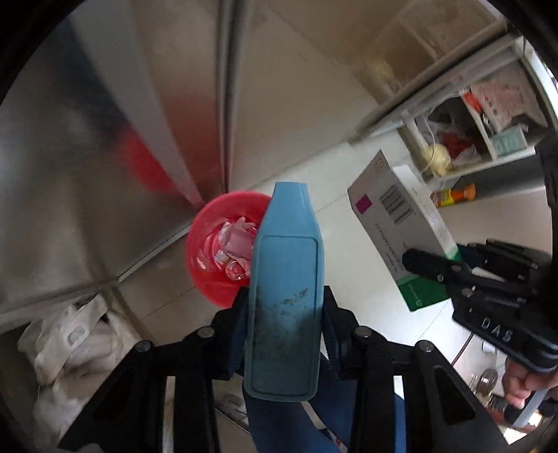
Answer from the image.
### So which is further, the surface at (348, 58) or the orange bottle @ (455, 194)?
The orange bottle @ (455, 194).

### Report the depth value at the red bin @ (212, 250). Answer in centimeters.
53 centimeters.

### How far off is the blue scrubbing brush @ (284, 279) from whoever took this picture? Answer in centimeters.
9 centimeters.

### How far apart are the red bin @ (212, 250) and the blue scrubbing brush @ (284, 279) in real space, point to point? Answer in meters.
0.47 meters.

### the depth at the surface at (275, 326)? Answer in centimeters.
9 centimeters.

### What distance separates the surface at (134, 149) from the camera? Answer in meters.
0.12 meters.

